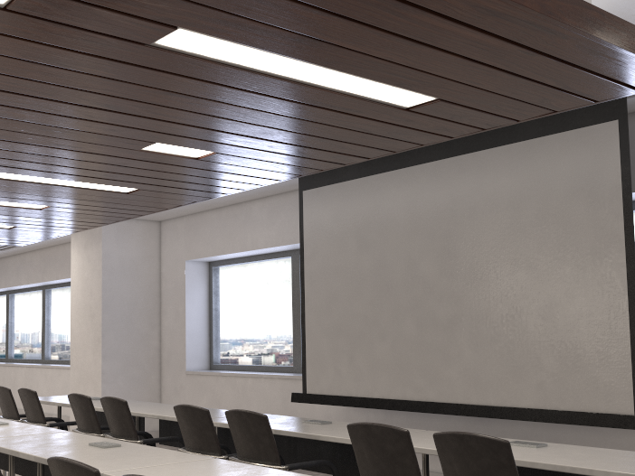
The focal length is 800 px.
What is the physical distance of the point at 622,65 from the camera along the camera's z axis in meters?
3.52

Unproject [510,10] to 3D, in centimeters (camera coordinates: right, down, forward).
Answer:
(67, -80, 288)

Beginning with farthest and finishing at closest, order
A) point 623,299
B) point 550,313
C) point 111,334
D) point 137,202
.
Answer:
1. point 111,334
2. point 137,202
3. point 550,313
4. point 623,299

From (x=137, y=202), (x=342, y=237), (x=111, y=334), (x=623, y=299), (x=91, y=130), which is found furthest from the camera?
(x=111, y=334)

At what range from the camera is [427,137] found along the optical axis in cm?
468

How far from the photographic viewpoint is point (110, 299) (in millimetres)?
10183

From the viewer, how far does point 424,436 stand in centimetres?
435

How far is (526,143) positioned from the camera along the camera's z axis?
5.93 m

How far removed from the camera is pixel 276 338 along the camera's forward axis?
31.2 feet

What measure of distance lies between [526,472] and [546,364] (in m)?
1.66

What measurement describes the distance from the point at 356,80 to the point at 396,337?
11.4ft

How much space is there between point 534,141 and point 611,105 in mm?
595

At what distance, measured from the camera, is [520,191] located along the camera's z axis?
19.5 feet

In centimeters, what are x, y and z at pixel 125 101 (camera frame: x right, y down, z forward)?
(-92, -65, 380)

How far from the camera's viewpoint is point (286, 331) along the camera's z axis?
9.37 meters

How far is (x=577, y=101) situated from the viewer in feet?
13.3

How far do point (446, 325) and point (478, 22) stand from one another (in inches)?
145

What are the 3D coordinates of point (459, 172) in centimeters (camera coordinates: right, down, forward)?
(111, -51, 635)

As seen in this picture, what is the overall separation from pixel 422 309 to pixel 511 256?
0.92 meters

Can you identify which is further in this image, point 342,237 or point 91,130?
point 342,237

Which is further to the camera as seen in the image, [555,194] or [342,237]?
[342,237]

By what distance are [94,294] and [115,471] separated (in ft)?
23.9

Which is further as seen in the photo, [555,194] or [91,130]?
[555,194]
